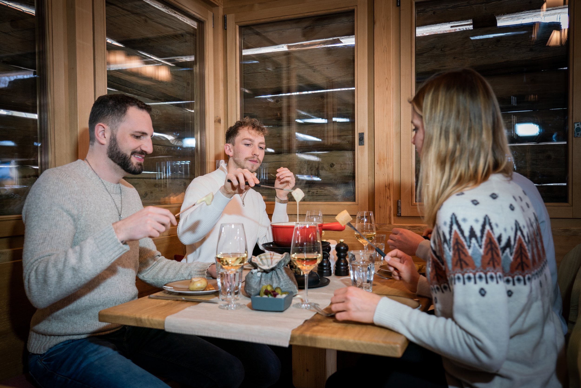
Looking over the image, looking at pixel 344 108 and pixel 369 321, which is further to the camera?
pixel 344 108

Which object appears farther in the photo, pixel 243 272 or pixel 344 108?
pixel 344 108

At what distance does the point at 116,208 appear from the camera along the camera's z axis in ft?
5.63

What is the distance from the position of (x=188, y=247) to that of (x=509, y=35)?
2.45m

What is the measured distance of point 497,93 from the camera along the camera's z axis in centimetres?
287

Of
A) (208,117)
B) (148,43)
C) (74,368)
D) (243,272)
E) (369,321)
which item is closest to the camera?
(369,321)

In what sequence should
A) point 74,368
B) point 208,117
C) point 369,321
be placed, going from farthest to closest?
point 208,117 > point 74,368 > point 369,321

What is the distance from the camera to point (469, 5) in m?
2.93

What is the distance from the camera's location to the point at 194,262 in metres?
1.77

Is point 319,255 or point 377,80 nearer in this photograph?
point 319,255

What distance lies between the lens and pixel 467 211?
3.29 feet

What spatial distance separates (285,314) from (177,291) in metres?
0.41

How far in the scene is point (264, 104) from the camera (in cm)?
345

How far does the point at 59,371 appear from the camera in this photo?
138 centimetres

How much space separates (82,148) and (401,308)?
1.83 m

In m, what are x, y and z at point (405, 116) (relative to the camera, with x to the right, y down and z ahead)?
(0.81, -0.55, 3.05)

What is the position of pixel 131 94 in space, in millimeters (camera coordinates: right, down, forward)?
(-981, -616, 2672)

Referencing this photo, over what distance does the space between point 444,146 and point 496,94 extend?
2.05 metres

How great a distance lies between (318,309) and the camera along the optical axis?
4.07 feet

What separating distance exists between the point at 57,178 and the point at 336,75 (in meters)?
2.25

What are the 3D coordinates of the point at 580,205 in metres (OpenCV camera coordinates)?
(1.82, 0.07, 2.71)

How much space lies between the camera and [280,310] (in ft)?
4.04

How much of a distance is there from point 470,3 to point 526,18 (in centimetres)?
36
